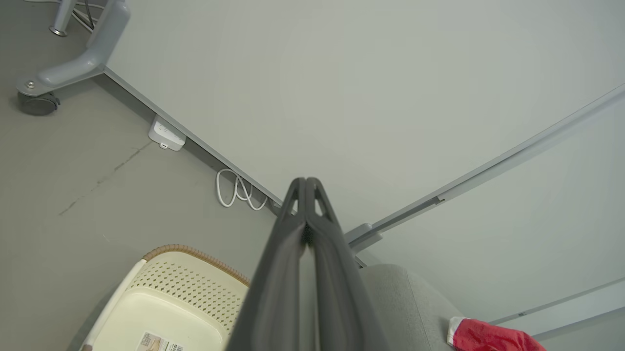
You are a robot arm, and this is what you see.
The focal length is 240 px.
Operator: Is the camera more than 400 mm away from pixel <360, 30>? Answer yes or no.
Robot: Yes
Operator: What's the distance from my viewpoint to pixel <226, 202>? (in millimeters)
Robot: Around 751 mm
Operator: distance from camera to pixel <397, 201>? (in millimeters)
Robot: Around 833 mm
